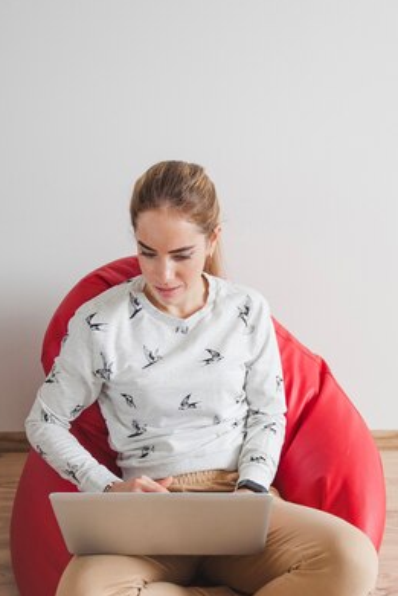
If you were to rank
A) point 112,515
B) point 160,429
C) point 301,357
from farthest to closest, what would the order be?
point 301,357
point 160,429
point 112,515

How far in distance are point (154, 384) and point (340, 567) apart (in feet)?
1.68

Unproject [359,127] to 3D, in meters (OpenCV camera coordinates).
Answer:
(0.43, -0.46, 2.13)

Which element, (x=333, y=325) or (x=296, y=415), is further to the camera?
(x=333, y=325)

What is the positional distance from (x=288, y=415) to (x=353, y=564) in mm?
534

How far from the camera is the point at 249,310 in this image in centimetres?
175

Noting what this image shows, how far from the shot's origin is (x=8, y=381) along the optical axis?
2.38 meters

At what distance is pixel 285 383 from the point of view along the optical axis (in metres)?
1.97

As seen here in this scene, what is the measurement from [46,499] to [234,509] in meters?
0.57

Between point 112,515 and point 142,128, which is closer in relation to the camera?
point 112,515

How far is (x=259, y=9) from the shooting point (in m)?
2.02

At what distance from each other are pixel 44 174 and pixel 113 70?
1.09ft

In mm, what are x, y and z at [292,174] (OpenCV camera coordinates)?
(256, -339, 2167)

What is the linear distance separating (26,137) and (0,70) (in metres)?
0.18

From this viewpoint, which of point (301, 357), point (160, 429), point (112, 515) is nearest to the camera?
point (112, 515)

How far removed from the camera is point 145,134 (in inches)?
83.1

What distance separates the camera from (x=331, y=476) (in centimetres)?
175

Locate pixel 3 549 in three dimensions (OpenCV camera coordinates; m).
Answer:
(-0.51, 0.65, 2.01)

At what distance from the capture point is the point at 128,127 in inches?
82.8

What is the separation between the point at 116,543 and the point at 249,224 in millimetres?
1064

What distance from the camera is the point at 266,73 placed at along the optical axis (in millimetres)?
2068

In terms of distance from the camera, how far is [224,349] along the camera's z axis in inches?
66.1

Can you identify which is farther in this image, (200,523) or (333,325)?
(333,325)
